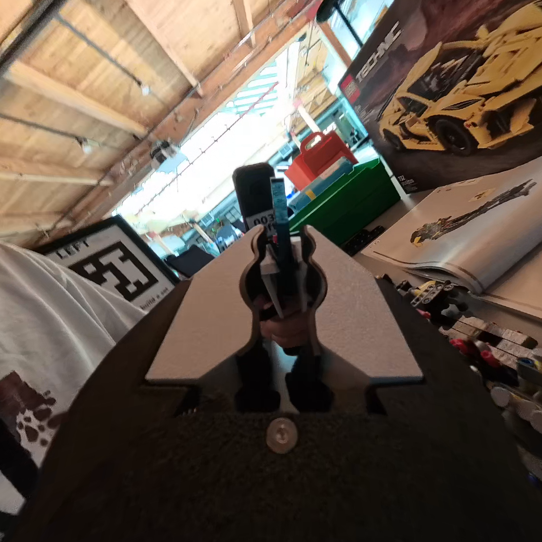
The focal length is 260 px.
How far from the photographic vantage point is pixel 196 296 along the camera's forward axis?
90 millimetres

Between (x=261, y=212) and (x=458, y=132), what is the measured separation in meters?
0.307

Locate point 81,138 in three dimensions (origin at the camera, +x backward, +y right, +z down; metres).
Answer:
(-3.931, -2.780, -1.987)

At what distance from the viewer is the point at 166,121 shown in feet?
15.735

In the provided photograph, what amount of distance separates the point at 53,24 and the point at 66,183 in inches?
101.42

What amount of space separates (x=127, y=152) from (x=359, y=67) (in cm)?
574.1

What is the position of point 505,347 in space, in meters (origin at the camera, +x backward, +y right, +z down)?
(-0.156, 0.146, 0.046)

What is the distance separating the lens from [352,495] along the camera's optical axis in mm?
44

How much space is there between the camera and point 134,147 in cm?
473.8

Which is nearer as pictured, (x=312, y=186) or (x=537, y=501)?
(x=537, y=501)

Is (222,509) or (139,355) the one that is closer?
(222,509)

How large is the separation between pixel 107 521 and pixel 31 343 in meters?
0.325

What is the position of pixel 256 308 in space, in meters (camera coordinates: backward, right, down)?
(-0.228, -0.011, 0.030)

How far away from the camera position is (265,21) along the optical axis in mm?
3979

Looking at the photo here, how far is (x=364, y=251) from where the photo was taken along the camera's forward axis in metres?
0.454

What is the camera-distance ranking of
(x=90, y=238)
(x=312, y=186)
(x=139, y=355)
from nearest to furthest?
1. (x=139, y=355)
2. (x=90, y=238)
3. (x=312, y=186)

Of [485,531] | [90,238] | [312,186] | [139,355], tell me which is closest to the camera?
[485,531]

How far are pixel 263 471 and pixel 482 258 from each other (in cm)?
23.9

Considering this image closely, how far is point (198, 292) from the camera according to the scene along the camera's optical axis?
91mm

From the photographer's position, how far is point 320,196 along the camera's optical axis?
0.726m

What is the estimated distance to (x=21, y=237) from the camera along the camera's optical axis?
4.701 meters

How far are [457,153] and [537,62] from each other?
0.141 m

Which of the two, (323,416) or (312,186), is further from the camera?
(312,186)
